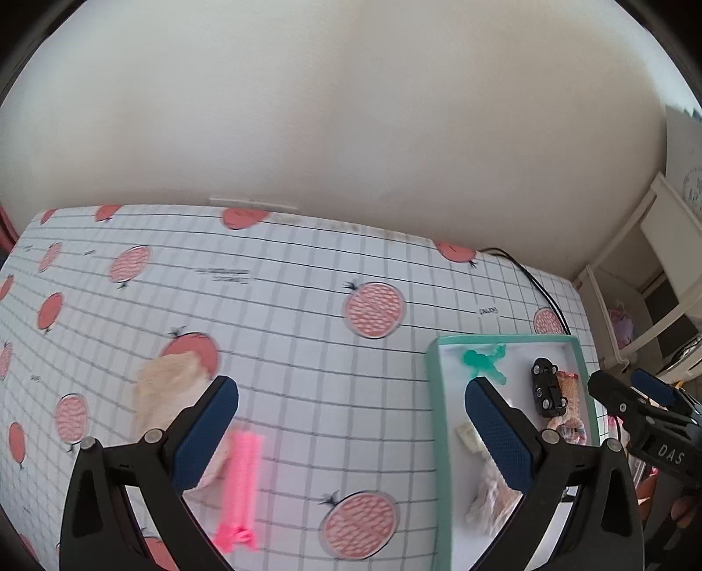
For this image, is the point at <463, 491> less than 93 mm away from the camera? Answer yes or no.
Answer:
no
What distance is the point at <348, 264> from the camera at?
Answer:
about 308 mm
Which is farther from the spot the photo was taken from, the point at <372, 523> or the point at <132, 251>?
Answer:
the point at <132, 251>
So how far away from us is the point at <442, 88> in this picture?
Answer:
about 240 mm
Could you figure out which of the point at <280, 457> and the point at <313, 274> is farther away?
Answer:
the point at <313, 274>
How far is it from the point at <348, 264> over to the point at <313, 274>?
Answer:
about 42 mm
